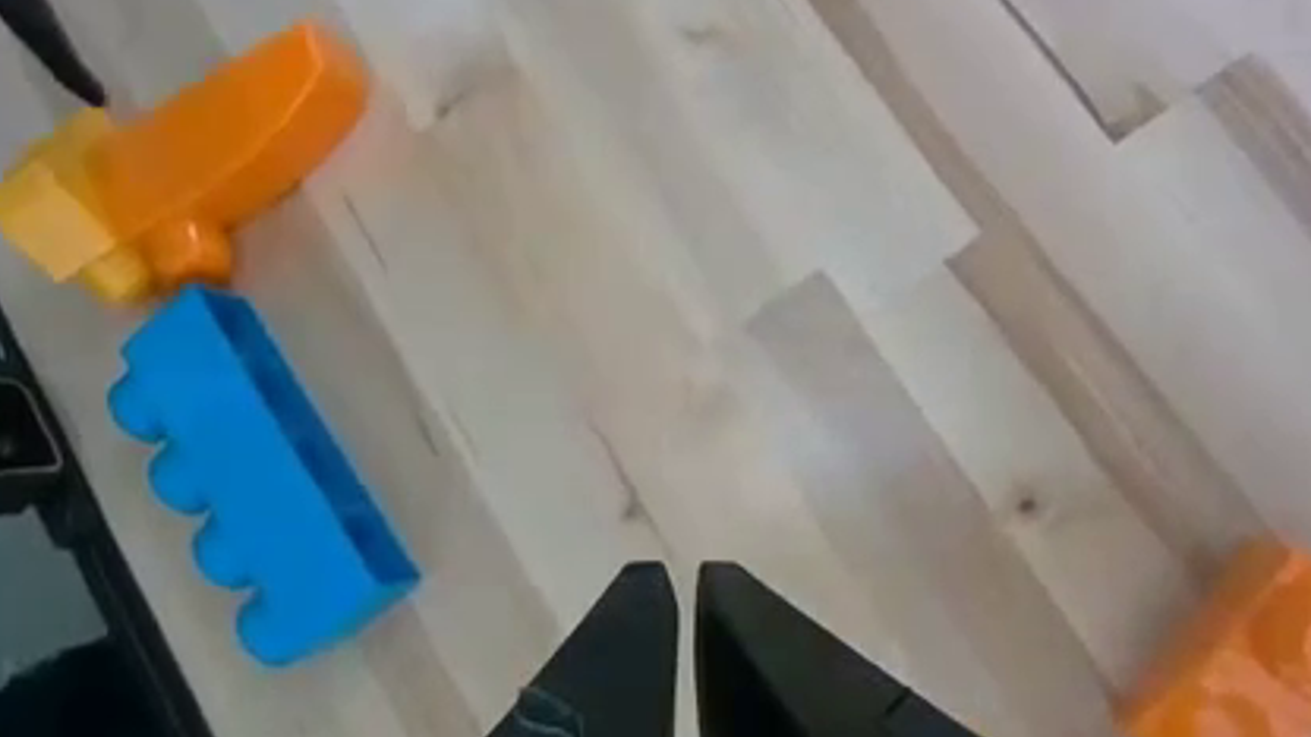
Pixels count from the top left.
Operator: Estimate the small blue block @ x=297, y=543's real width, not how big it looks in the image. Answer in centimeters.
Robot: 5.7 cm
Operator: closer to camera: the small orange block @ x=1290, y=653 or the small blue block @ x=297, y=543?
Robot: the small orange block
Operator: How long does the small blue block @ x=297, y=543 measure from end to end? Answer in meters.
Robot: 0.131 m
